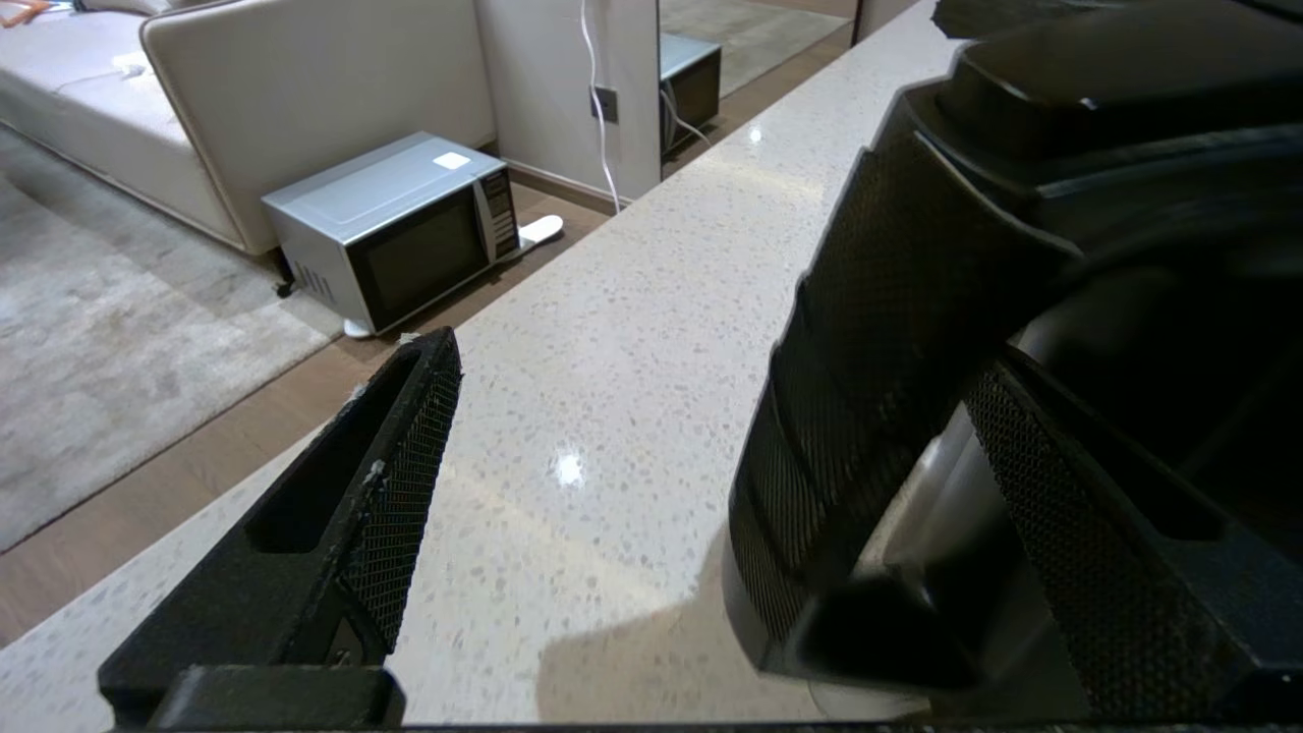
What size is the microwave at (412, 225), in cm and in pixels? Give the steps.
True size: about 54.9 cm
Edges: (295, 276), (509, 185)
Size in the image = sqrt((509 - 295)^2 + (276 - 185)^2) = 233 px
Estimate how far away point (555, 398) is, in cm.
28.1
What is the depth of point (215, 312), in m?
1.589
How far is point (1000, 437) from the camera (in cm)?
10.5
